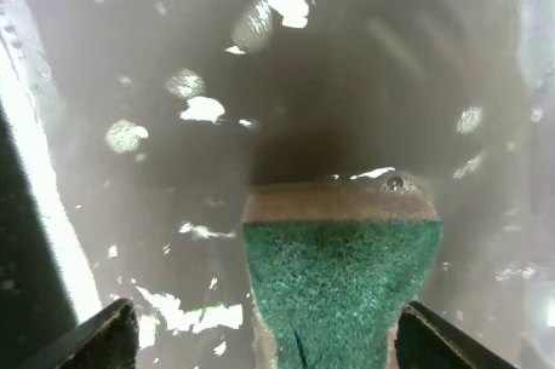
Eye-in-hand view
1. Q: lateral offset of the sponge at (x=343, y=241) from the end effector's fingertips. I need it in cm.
Approximately 2.0 centimeters to the right.
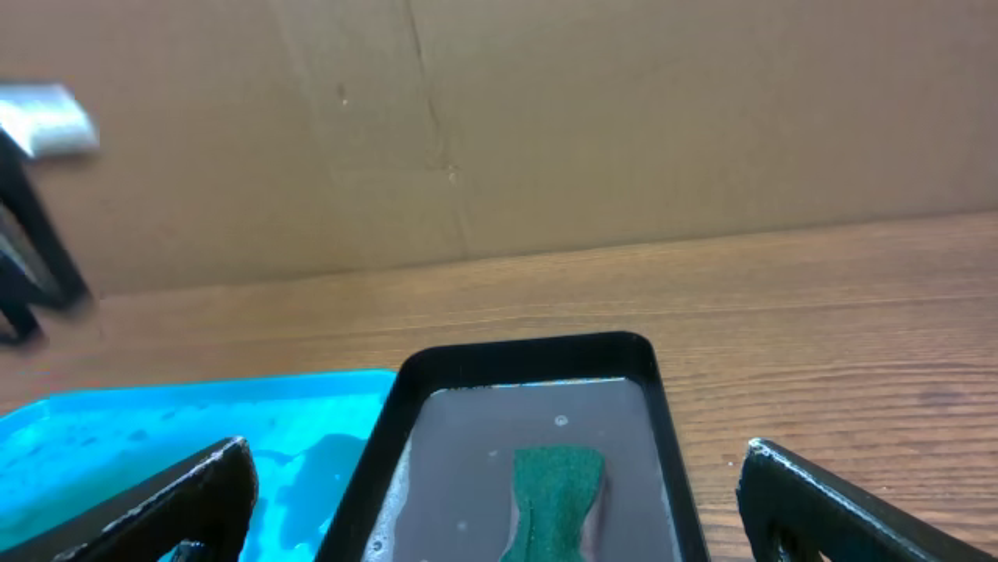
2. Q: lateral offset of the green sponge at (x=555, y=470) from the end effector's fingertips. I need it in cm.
Approximately 3.4 centimeters to the right.
